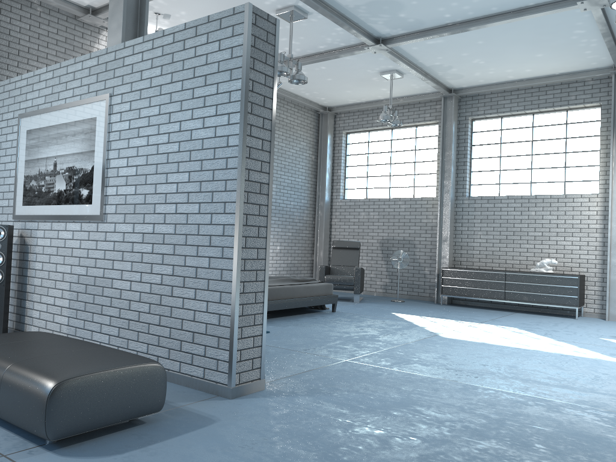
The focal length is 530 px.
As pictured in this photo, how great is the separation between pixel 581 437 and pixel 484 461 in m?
0.76

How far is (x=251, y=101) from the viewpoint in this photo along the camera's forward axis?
342 centimetres

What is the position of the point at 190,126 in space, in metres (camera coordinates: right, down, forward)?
(-0.81, -0.72, 3.66)

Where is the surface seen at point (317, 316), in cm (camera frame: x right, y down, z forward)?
(14, 118, 741)

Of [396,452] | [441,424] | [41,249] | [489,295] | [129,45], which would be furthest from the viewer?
[489,295]

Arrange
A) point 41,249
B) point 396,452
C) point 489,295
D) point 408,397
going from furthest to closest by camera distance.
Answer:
point 489,295 → point 41,249 → point 408,397 → point 396,452

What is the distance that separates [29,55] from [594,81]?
27.8ft

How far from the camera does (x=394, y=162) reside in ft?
36.4

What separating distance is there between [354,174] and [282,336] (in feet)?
21.6

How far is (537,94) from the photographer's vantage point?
9293 mm

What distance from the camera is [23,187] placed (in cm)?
499

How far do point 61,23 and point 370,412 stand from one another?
21.4 ft

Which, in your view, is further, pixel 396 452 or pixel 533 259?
pixel 533 259

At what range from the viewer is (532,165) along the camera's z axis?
947cm

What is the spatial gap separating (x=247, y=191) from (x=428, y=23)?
4.89 metres

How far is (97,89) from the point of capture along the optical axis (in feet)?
14.3

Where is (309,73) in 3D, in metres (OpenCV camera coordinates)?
(0.03, -2.77, 9.40)

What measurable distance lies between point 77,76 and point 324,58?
14.9 ft

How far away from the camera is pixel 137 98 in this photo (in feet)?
13.2

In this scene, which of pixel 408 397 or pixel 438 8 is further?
pixel 438 8

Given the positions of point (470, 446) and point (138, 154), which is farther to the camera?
point (138, 154)

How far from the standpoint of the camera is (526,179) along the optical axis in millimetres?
9526

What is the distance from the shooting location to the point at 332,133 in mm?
11653
